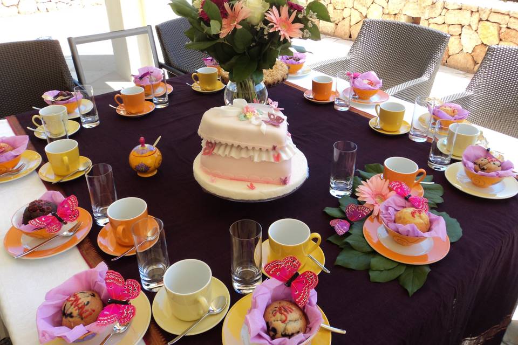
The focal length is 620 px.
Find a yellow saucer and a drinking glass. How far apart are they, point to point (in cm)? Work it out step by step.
Yellow saucer: at (181, 325), depth ≈ 109.0 cm
Drinking glass: at (150, 252), depth ≈ 117.7 cm
Offset across the image ≈ 13.6 cm
Depth offset = 117.7 - 109.0 = 8.7 cm
Distance = √(offset across the image² + depth offset²) = √(13.6² + 8.7²) = 16.1 cm
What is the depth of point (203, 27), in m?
1.447
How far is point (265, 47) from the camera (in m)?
1.464
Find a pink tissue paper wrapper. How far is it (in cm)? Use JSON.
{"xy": [410, 228], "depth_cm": 119.5}
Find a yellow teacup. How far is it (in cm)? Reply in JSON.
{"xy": [189, 288], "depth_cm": 112.5}
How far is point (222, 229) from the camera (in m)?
1.322
